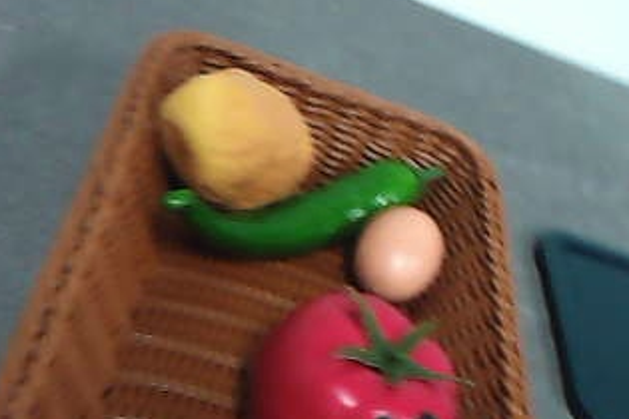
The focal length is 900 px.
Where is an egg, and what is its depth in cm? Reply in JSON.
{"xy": [402, 242], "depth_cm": 44.5}
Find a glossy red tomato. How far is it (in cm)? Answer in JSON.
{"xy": [318, 398], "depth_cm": 32.2}
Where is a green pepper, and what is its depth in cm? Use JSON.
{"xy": [308, 222], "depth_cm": 44.6}
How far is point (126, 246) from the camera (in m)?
0.379
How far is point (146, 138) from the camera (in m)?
0.408
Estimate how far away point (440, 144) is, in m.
0.509
